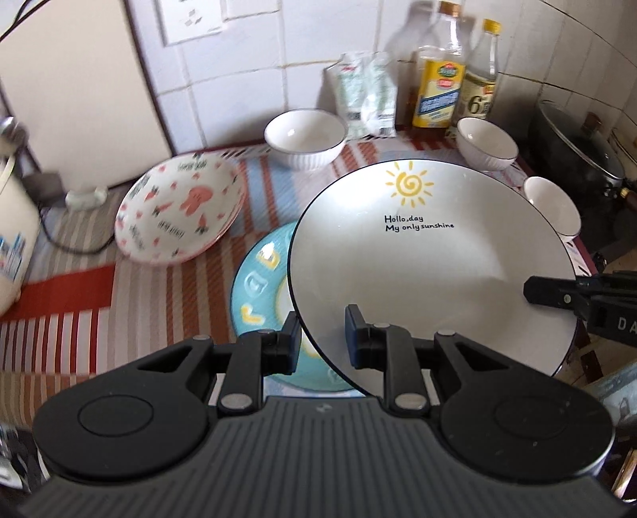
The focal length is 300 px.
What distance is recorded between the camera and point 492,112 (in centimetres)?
54.5

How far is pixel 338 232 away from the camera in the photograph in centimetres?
19.9

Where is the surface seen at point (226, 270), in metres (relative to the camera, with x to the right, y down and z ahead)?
(-0.115, 0.029, 0.348)

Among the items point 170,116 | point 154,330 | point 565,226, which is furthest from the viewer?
point 170,116

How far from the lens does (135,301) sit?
12.60 inches

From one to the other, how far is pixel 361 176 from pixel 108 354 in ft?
1.15

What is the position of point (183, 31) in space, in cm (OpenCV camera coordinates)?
(-19.1, -29.8, 29.9)

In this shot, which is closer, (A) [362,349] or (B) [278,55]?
(A) [362,349]

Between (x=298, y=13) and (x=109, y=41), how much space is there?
0.892ft

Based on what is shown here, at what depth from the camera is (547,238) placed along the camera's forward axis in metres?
0.17

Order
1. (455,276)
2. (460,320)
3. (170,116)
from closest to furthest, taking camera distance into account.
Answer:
1. (460,320)
2. (455,276)
3. (170,116)

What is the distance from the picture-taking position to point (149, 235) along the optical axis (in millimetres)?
367

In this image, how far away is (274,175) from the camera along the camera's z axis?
43.7 centimetres

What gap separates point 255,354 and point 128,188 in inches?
19.08

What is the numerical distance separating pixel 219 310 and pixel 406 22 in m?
0.50

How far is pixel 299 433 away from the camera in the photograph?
51 millimetres

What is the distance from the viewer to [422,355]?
91 mm

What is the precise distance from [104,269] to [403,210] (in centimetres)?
39.9

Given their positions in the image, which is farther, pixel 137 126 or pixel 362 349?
pixel 137 126

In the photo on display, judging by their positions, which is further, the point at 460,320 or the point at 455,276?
the point at 455,276

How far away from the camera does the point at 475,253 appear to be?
0.660ft

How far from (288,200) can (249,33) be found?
10.17 inches

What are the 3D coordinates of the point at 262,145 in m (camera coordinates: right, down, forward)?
(-0.100, -0.172, 0.480)
